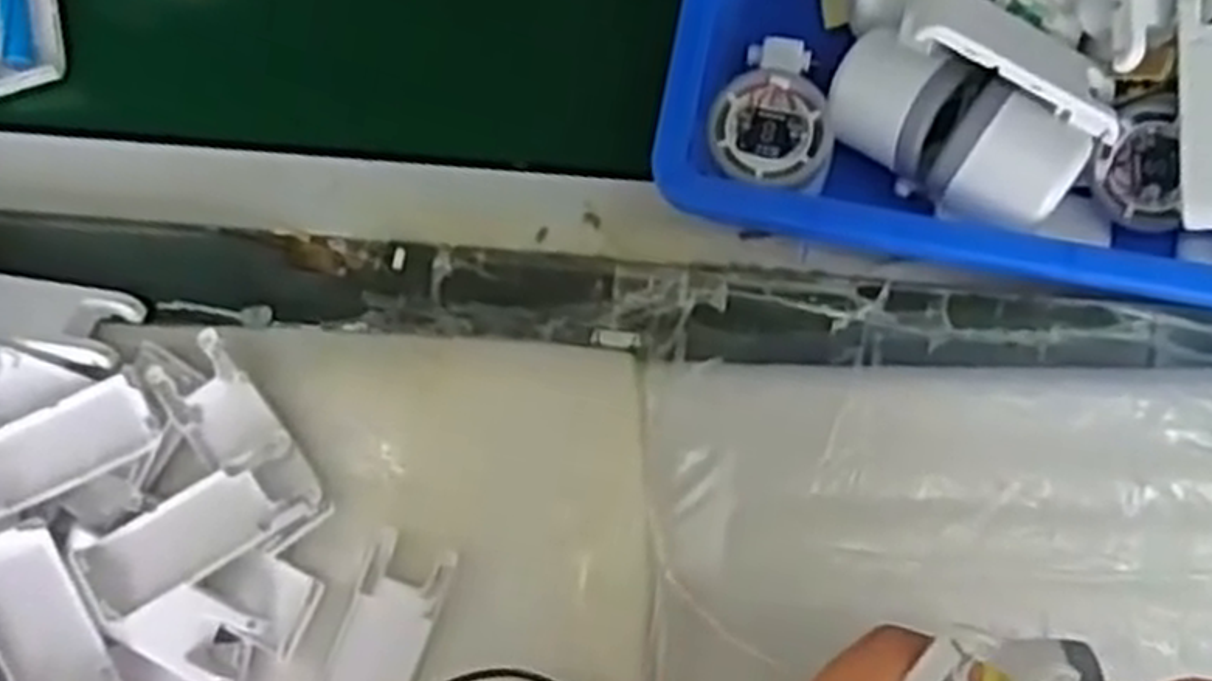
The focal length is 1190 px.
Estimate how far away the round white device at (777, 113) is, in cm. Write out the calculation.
Opposite edges: (771, 37), (772, 188)
Real span ≈ 7.2 cm
Span in the image = √((772 − 771)² + (188 − 37)²) = 151 px
Depth = focal length × real span / span in the image = 1190 × 7.2 / 151 = 56.7 cm
